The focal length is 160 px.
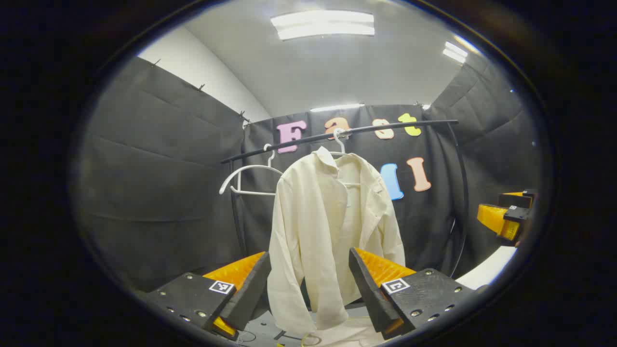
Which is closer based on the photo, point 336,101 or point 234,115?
point 234,115

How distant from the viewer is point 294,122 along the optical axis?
1357 millimetres

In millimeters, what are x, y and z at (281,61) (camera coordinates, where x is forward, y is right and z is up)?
(1556, -365, 1763)

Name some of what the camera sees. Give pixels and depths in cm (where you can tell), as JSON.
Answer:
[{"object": "cream long-sleeved shirt", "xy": [328, 221]}, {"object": "empty white hanger", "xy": [250, 172]}, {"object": "black rail", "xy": [395, 126], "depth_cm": 42.9}]

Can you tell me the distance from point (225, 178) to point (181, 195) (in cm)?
42.6

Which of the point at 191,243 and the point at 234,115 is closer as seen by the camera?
the point at 191,243

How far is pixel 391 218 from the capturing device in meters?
0.436

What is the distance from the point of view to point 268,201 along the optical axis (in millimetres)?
1093

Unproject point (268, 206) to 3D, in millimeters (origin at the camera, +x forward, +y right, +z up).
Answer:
(1082, -290, -265)

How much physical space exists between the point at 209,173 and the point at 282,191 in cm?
85.0

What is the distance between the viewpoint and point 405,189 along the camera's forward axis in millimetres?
924

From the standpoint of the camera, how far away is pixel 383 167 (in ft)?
3.397

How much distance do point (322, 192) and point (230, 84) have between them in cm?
212.3

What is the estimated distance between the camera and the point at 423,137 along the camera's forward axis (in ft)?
3.122

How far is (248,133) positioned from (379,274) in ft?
5.204

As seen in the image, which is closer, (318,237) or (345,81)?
(318,237)

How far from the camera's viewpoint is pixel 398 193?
935 millimetres

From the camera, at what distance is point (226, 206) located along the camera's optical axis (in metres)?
0.999
